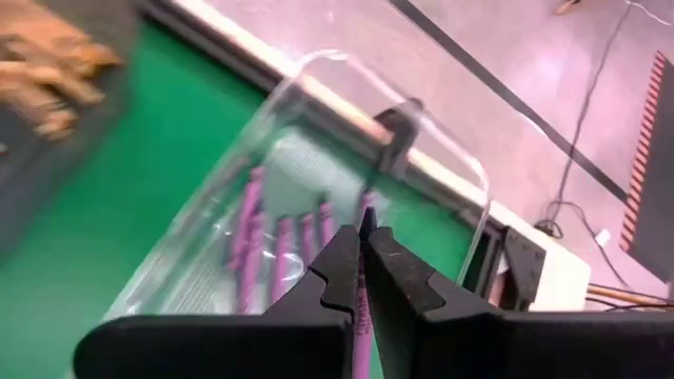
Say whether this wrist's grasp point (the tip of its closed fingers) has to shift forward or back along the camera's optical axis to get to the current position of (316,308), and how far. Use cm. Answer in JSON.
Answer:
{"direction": "back", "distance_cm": 5.0}

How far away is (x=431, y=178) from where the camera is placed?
1.068 feet

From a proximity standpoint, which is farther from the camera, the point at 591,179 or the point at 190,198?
the point at 591,179

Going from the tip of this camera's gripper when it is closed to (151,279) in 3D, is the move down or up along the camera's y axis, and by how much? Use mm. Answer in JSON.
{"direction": "down", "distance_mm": 46}

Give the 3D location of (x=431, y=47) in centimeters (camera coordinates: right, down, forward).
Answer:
(43.2, -62.3, 152.0)

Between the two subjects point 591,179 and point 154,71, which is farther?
point 591,179

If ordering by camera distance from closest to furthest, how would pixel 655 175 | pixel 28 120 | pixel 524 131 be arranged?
pixel 28 120 → pixel 524 131 → pixel 655 175

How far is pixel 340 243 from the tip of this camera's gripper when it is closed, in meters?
0.022

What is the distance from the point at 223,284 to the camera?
0.254m

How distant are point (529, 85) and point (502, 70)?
18.7 cm

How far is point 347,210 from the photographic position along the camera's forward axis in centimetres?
29.8

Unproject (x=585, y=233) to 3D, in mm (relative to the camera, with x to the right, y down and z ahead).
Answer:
(1280, 234, 1730)

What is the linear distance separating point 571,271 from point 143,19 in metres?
0.502

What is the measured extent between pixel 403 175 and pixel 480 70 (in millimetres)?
1565

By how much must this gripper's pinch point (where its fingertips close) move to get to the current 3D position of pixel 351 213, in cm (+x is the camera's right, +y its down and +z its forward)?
(0.4, 0.4, 19.0)

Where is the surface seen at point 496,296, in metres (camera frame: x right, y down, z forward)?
(0.163, 0.109, 0.341)

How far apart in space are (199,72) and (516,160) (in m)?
1.669

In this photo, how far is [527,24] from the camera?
1.823 metres

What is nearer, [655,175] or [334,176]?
[334,176]

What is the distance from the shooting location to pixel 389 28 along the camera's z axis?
4.727ft

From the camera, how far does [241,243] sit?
0.848 ft

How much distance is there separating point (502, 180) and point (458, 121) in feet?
1.126

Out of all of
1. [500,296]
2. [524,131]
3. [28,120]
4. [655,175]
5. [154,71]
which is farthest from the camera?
[655,175]

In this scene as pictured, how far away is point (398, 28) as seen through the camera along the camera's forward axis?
57.47 inches

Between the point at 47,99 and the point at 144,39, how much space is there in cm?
7.9

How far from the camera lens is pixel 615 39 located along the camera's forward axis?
6.990 ft

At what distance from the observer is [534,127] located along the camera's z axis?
1717mm
